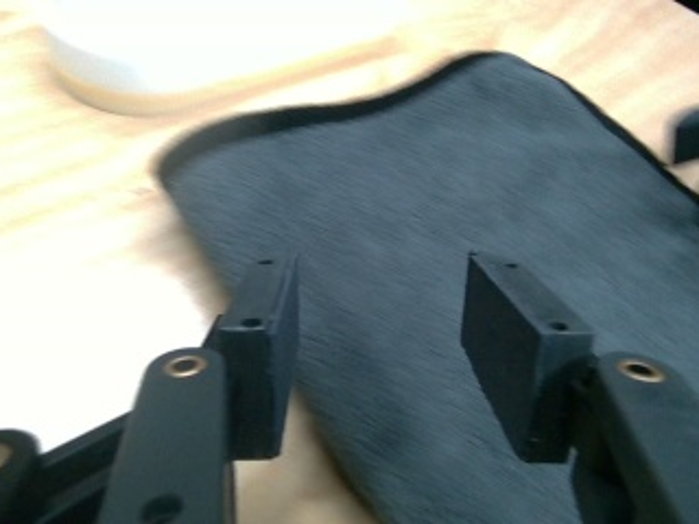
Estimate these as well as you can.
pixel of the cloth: [442, 184]
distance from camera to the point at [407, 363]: 124 mm
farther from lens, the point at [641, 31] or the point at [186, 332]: the point at [641, 31]
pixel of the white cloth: not found
